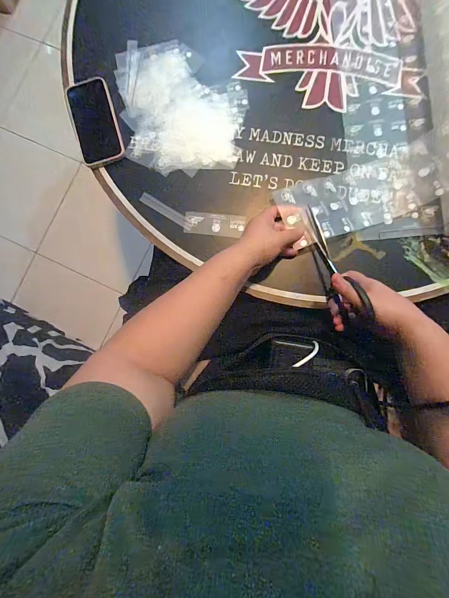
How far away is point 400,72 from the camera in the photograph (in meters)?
0.46

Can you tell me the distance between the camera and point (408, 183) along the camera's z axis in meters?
0.44

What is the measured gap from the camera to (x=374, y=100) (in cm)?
46.2

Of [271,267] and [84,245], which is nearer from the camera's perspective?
[271,267]

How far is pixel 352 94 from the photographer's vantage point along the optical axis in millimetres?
463

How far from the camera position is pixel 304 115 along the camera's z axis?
466mm

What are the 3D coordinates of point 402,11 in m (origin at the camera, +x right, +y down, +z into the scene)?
(0.309, -0.499, 0.469)

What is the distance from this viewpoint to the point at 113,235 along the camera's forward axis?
3.853 feet

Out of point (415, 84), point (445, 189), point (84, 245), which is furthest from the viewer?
point (84, 245)

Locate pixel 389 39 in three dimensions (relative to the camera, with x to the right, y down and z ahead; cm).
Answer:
(28.4, -44.7, 46.6)

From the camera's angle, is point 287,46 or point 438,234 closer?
point 438,234

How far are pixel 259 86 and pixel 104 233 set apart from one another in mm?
901

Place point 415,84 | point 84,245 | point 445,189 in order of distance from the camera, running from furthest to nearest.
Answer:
1. point 84,245
2. point 415,84
3. point 445,189

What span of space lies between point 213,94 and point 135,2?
0.757 feet

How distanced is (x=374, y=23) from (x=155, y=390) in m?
0.69

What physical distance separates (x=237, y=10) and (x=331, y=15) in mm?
168

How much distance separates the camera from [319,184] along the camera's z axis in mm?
443

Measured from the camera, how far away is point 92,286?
117.1 centimetres

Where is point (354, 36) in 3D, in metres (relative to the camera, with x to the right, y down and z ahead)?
(0.226, -0.456, 0.470)

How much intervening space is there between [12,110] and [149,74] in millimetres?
1079

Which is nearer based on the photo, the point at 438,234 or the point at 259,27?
the point at 438,234

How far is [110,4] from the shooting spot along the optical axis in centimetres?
48.7

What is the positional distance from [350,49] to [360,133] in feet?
0.50
